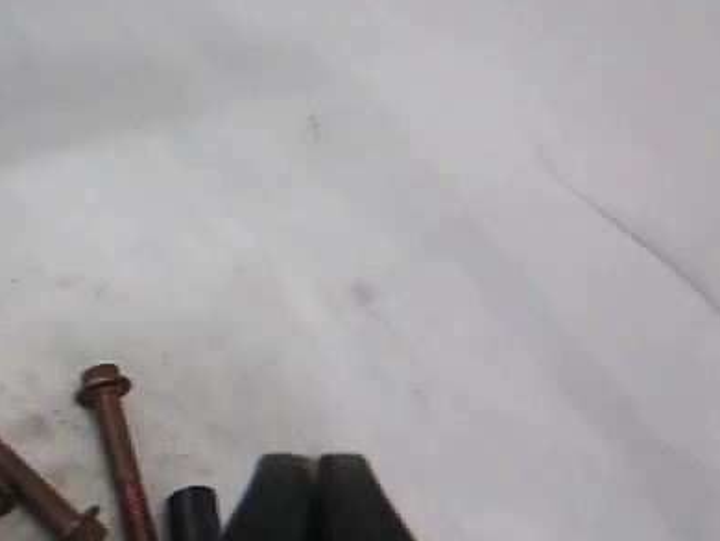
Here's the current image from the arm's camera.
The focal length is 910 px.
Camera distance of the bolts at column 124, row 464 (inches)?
12.2in
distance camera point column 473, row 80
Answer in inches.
27.4in
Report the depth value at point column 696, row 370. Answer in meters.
0.626m
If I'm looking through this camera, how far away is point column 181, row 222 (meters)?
0.441m
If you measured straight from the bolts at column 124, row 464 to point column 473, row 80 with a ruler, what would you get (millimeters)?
471mm
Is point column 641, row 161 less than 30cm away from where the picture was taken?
No
